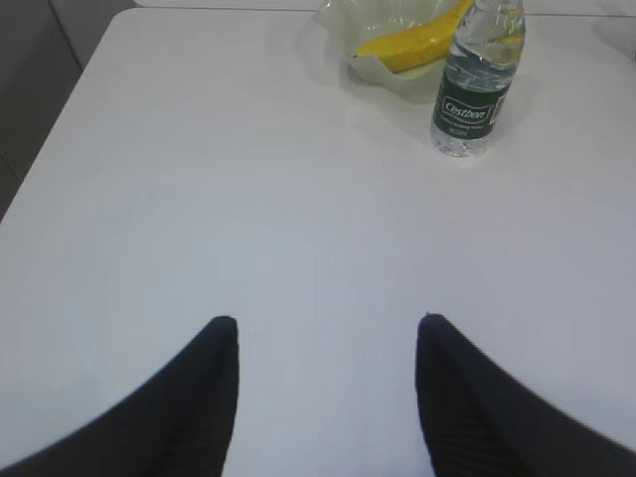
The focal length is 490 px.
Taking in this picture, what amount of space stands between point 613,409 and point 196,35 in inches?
22.43

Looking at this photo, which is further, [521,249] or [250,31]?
[250,31]

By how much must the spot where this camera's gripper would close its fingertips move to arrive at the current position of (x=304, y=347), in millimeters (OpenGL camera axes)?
(-12, -58, -234)

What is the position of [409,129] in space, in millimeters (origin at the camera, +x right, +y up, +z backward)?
(94, 96, -502)

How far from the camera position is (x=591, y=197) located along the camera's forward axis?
1.461 feet

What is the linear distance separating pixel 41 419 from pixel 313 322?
7.52 inches

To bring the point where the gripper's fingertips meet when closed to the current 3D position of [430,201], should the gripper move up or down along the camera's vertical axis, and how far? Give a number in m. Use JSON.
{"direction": "up", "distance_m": 0.051}

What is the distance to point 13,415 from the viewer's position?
0.33m

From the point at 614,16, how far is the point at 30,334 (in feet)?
2.46

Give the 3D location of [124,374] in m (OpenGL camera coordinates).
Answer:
(-0.134, -0.105, -0.342)

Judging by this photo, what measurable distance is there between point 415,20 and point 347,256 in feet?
1.19

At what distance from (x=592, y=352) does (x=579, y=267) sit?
7.4 cm

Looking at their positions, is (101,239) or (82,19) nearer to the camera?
(101,239)

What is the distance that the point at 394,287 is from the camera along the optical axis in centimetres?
38.5

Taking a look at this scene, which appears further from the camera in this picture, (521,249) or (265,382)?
(521,249)

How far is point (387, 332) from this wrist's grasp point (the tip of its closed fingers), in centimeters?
25.0

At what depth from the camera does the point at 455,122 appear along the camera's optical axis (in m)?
0.45

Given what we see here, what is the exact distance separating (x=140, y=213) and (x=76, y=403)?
16.5 centimetres

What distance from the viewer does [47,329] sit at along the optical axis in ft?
1.19

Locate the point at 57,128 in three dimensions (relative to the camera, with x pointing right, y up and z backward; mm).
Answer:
(-264, 95, -499)

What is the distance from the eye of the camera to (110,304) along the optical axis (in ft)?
1.23

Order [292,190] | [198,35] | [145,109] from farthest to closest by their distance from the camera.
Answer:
[198,35] > [145,109] > [292,190]

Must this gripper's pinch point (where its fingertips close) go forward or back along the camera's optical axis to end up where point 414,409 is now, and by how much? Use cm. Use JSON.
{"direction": "forward", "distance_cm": 20.6}

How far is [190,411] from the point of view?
0.08 meters

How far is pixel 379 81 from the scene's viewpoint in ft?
1.76

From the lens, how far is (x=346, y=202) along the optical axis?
1.444 feet

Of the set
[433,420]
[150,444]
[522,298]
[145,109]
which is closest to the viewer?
[150,444]
